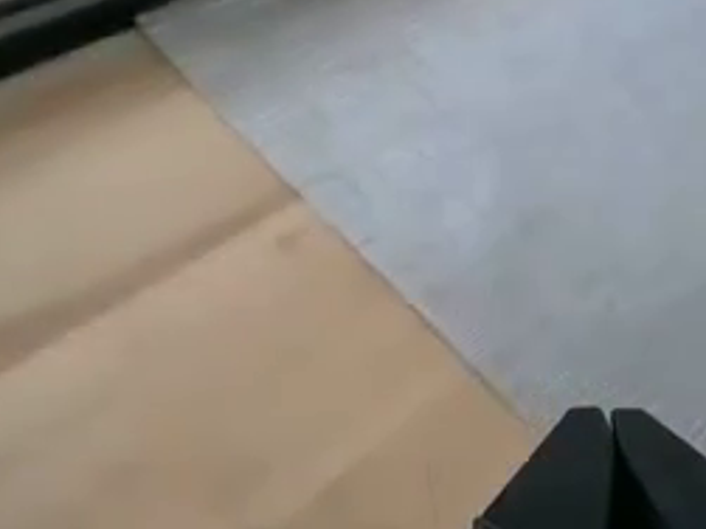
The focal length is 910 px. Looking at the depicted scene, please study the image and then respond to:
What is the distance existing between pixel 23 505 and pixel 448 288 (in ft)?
0.485

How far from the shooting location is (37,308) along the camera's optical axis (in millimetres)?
303

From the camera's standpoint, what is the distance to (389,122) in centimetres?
36.2

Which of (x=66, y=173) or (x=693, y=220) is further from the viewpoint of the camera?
(x=693, y=220)

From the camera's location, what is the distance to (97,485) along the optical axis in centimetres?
27.6

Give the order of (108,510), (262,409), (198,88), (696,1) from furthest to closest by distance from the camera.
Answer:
(696,1)
(198,88)
(262,409)
(108,510)

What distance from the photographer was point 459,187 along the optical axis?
1.150ft

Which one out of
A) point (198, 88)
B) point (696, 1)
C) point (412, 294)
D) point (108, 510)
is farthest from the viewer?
point (696, 1)

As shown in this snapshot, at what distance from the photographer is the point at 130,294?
309mm

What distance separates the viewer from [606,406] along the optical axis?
310 mm

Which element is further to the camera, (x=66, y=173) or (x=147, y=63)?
(x=147, y=63)

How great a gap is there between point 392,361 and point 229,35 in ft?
0.488

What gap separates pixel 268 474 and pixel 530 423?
8.7cm

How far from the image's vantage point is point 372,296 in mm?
320

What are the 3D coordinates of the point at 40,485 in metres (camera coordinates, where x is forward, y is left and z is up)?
(0.274, 0.086, -0.062)

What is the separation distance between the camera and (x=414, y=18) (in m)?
0.393

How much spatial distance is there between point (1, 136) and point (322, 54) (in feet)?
0.389

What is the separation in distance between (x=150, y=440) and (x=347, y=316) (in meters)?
0.074

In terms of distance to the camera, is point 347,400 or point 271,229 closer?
point 347,400

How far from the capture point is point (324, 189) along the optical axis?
1.118ft

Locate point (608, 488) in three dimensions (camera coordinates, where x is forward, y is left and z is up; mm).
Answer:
(80, -23, -20)

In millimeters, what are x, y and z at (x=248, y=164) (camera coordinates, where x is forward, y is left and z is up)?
(343, 35, 36)

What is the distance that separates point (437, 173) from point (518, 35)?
0.090 meters
